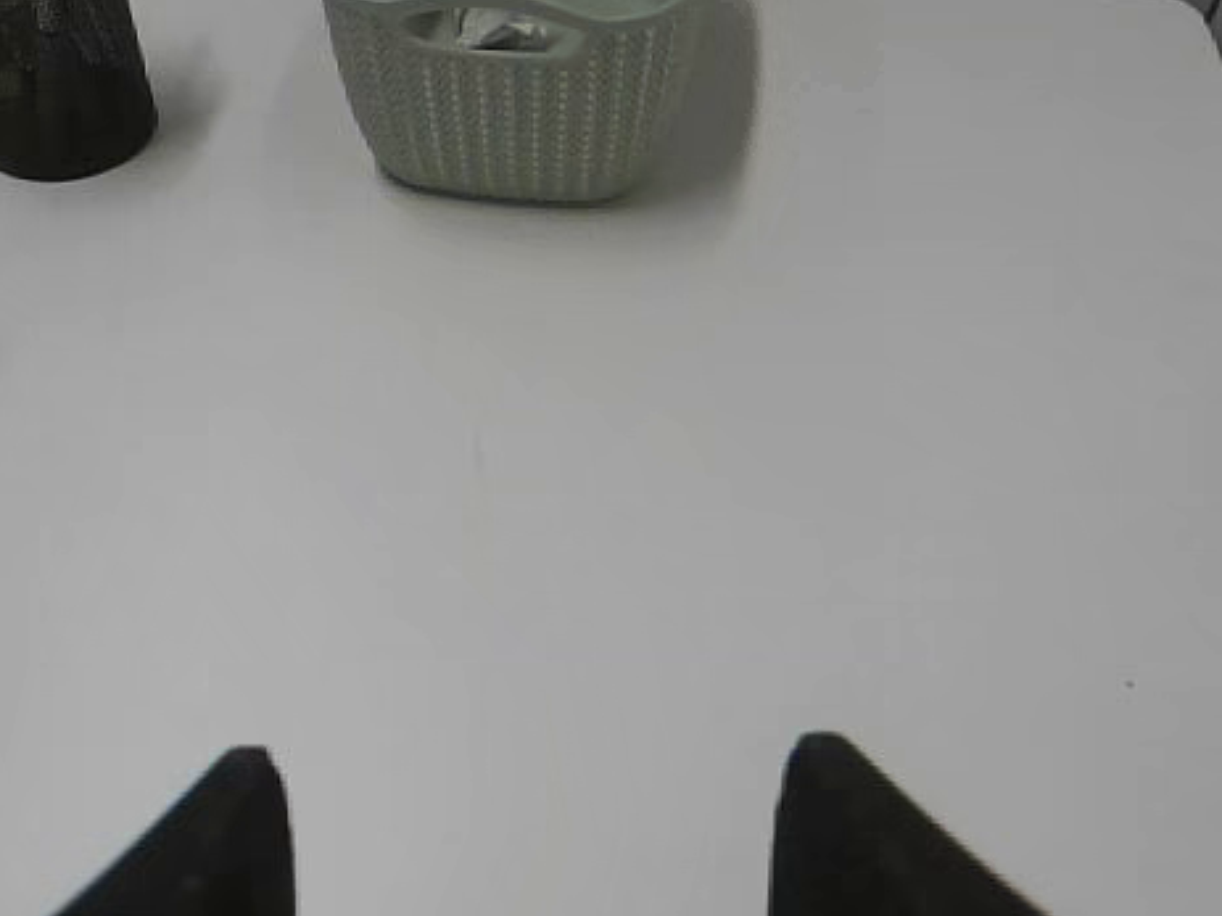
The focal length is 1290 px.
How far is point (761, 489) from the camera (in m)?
0.435
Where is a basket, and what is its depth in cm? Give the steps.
Location: (560, 125)
Opposite edges: (349, 95), (682, 95)
Apparent size = 682 - 349 = 333 px
Actual size ≈ 13.0 cm
Depth = focal length × actual size / apparent size = 1290 × 13.0 / 333 = 50.4 cm
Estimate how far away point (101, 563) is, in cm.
41.4
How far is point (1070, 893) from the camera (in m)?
0.345
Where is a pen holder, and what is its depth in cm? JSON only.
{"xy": [46, 59], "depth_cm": 51.0}
